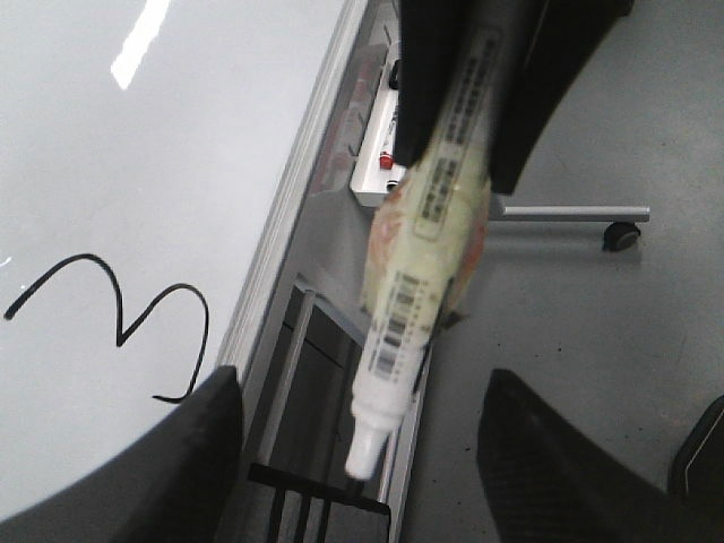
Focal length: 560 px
Between pixel [652, 234] and pixel [268, 94], the nearer to the camera turns out to be pixel [268, 94].
Relative to the camera, pixel [390, 299] sits at a depth of 12.4 cm.
The distance from the camera to pixel [424, 201] is 12.0 cm.
Pixel [268, 94] and pixel [390, 299] sit about 28.9 cm from each other.
Pixel [516, 74] sits 11.0 cm from the camera.
In camera coordinates, pixel [643, 231] has a depth of 115.8 cm.
From the viewpoint of this photo, pixel [533, 431] is 8.9 cm away.
Pixel [533, 431] and pixel [643, 231] sit about 120.4 cm from each other.
